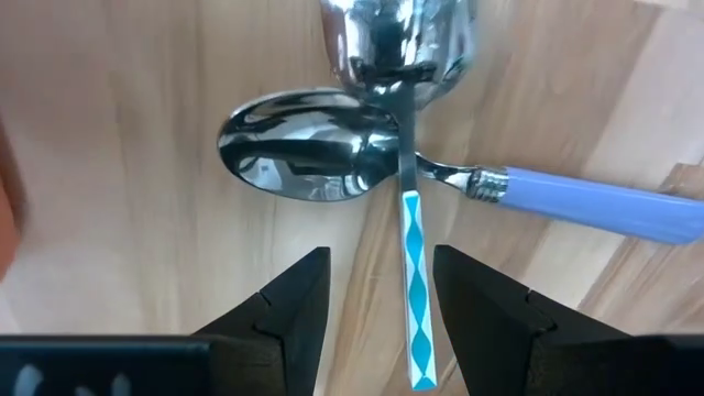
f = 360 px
Of the two, point <20, 321> and point <24, 131>, which one is farther back?
[1] point <24, 131>
[2] point <20, 321>
2
How far does point <153, 36> sit from point <141, 56>?
6 millimeters
How far from the camera would you say point <141, 56> is?
[1] 90 millimeters
[2] 59 millimeters
[3] 209 millimeters
[4] 137 millimeters
1
Can you see whether point <560, 289> or point <397, 43> is farther from the camera?
[1] point <560, 289>
[2] point <397, 43>
1
In the actual world, point <24, 131> is how far from point <560, 289>?
[1] 94 millimeters
[2] 48 millimeters
[3] 185 millimeters
3
Out of point <153, 36> and point <252, 230>, which one is the farther away?
[1] point <252, 230>
[2] point <153, 36>
1
